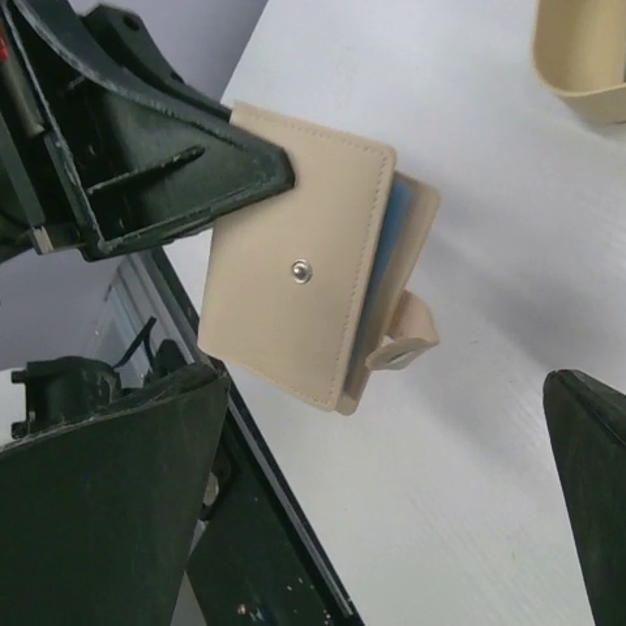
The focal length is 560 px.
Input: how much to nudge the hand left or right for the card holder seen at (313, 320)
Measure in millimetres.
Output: The left-right offset of the card holder seen at (313, 320) with respect to the end effector is 27 millimeters to the left.
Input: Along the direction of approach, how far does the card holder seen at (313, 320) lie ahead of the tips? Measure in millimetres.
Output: The forward offset of the card holder seen at (313, 320) from the gripper's fingertips along the tool axis is 52 millimeters.
